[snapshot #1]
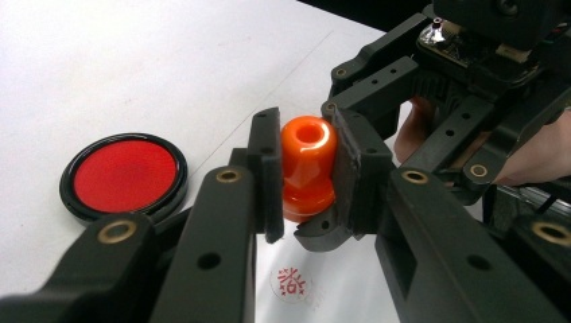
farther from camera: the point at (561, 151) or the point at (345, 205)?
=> the point at (561, 151)
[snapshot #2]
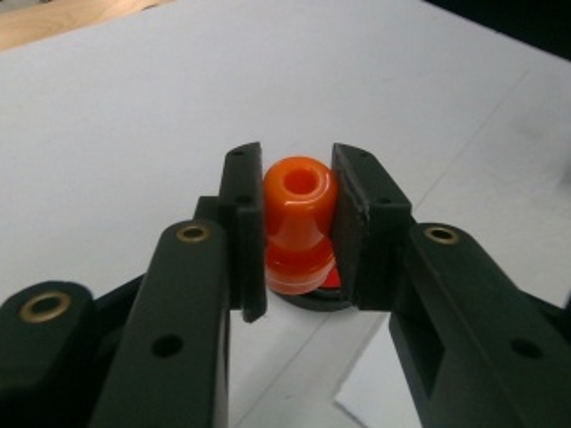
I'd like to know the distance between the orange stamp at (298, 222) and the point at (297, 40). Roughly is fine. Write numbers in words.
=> two hundred ninety-nine millimetres
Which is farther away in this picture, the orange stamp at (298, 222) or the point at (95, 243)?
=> the point at (95, 243)
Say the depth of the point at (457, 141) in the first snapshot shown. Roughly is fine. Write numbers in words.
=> one hundred nine millimetres
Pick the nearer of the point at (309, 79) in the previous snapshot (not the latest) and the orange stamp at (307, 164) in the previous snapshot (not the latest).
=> the orange stamp at (307, 164) in the previous snapshot (not the latest)
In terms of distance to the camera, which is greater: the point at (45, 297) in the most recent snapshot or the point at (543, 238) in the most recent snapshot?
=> the point at (543, 238) in the most recent snapshot
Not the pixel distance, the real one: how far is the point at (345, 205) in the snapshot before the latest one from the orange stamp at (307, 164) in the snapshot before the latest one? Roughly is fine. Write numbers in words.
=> eighteen millimetres
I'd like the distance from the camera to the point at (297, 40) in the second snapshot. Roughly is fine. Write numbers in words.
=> three hundred fifty-three millimetres
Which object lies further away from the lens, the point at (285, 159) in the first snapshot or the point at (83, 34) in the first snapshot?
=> the point at (83, 34) in the first snapshot
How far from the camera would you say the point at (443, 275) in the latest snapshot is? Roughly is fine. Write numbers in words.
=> sixty-seven millimetres
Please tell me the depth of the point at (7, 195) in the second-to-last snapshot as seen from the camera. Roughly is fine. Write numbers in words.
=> one hundred sixty-four millimetres
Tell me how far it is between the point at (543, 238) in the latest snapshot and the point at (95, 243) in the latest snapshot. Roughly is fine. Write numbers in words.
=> two hundred fifty-eight millimetres
